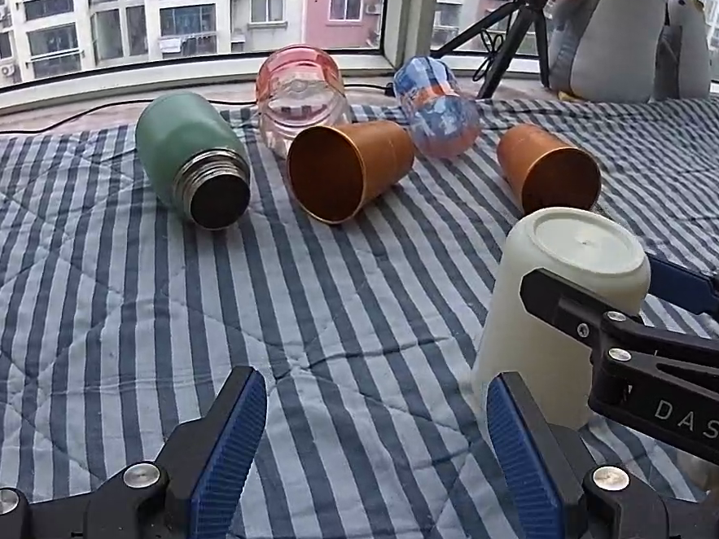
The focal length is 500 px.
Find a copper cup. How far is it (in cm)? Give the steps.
Pixel: (340, 169)
Edge pixels: (296, 198), (392, 121)
Span in the image = √((392 - 296)² + (198 - 121)²) = 123 px
Physical span ≈ 9.7 cm
Depth = focal length · physical span / span in the image = 500 · 9.7 / 123 = 39.4 cm
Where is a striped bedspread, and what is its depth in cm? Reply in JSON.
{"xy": [28, 323], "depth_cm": 26.4}
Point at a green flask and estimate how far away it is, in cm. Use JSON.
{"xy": [191, 155], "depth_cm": 32.9}
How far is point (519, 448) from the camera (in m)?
0.090
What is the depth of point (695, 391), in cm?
11.2
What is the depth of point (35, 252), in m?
0.316
